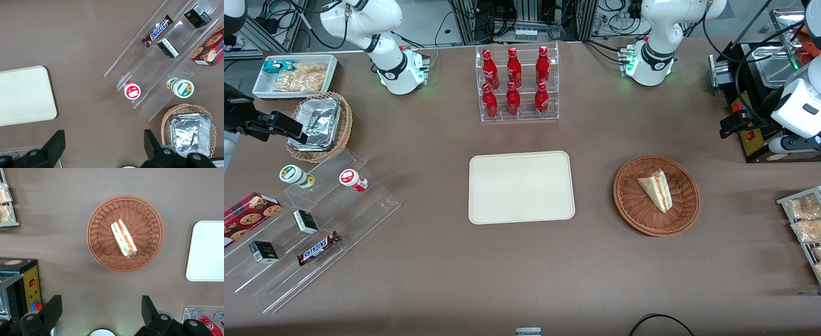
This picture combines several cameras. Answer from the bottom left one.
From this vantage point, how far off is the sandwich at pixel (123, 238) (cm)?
Looking through the camera, the sandwich at pixel (123, 238) is about 47.9 cm away.
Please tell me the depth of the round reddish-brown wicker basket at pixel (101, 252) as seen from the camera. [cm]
In camera coordinates, the round reddish-brown wicker basket at pixel (101, 252) has a depth of 56.7 cm.
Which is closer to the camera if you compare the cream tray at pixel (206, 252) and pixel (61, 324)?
Comparing how far the cream tray at pixel (206, 252) and pixel (61, 324) are from the camera, the nearer is the cream tray at pixel (206, 252).
